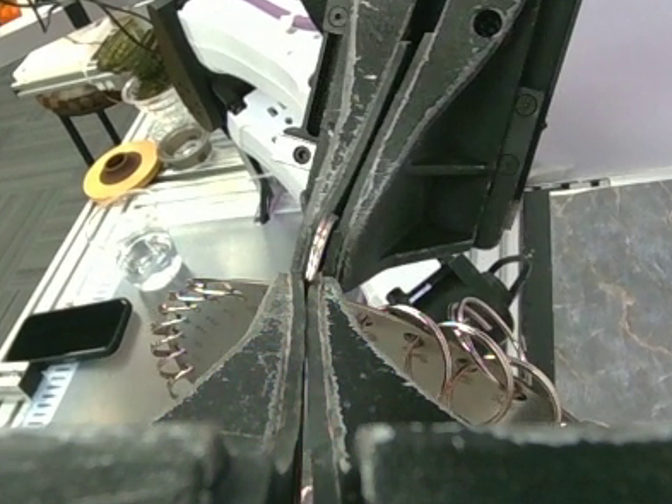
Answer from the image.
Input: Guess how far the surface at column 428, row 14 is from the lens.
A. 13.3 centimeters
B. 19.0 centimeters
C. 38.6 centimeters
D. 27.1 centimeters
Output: B
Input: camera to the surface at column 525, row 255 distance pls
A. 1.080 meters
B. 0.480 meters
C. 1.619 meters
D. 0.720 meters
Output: D
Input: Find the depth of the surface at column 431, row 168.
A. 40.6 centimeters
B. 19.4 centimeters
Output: B
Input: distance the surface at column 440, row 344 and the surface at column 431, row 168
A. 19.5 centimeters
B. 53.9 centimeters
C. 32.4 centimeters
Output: C
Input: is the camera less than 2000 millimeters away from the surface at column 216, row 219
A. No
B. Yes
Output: B
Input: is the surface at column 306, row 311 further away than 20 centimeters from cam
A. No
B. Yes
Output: A
